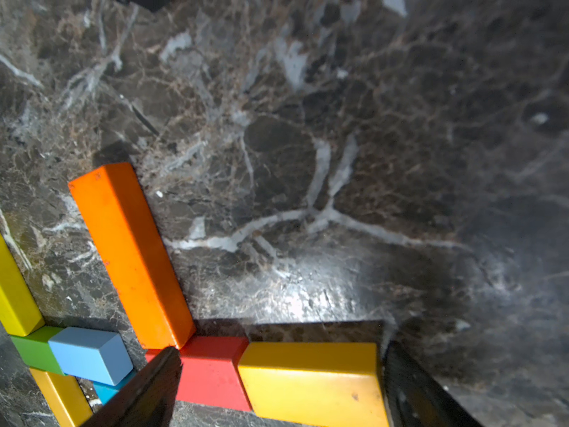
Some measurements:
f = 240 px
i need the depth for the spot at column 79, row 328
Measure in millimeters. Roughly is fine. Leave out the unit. 175
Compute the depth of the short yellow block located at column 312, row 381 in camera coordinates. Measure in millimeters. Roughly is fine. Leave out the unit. 95
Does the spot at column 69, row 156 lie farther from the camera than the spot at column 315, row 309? yes
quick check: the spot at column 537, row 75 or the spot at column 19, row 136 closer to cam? spot at column 537, row 75
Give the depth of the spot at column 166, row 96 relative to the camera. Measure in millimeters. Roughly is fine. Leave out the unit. 96
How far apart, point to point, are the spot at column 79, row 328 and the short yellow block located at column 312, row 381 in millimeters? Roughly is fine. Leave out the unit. 184
